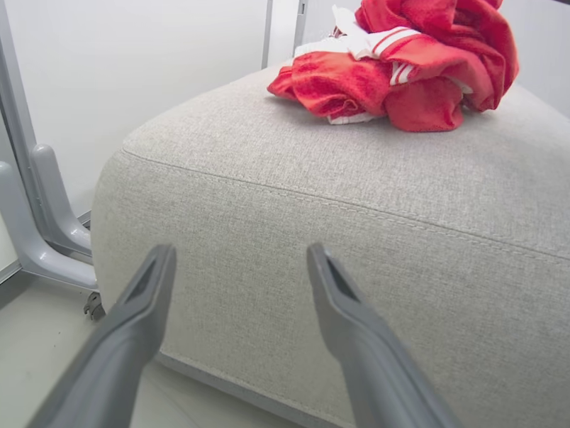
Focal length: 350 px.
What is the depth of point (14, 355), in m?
0.507
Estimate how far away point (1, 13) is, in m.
0.445
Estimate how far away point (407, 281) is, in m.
0.244
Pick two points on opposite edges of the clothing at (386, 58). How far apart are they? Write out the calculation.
Real span ≈ 21.4 cm
Endpoints: (293, 58), (517, 58)
Apparent span = 517 − 293 = 224 px
